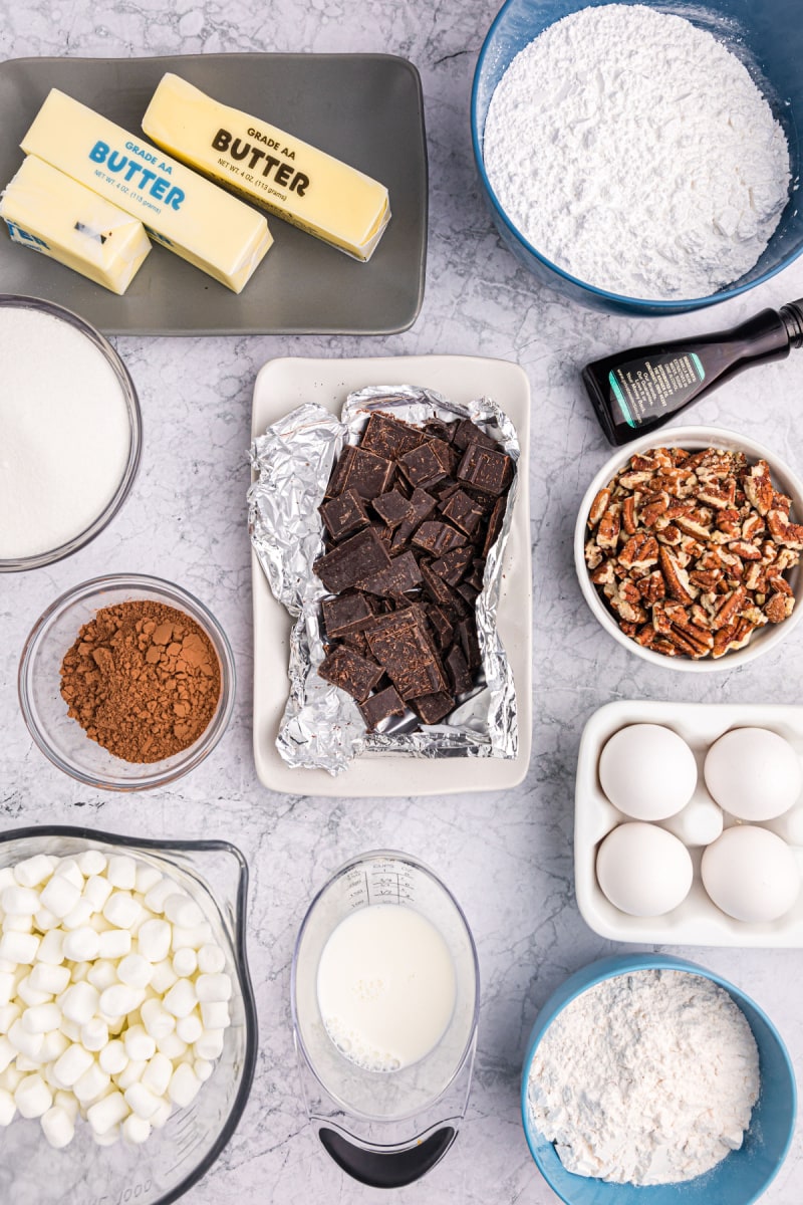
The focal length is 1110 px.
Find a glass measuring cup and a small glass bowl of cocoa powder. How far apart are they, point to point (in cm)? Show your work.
Glass measuring cup: pixel (412, 1093), depth: about 49.2 cm
Small glass bowl of cocoa powder: pixel (126, 683), depth: about 48.9 cm
Gap across the image: about 22.1 cm
Depth gap = 49.2 - 48.9 = 0.3 cm
Straight-line distance = sqrt(gap across the image^2 + depth gap^2) = sqrt(22.1^2 + 0.3^2) = 22.1 cm
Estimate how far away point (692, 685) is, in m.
0.53
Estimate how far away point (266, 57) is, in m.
0.51
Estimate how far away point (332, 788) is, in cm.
50.8
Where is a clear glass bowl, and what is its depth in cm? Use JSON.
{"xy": [54, 706], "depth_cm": 51.6}
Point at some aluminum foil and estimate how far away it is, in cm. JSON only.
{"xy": [302, 591], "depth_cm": 50.7}
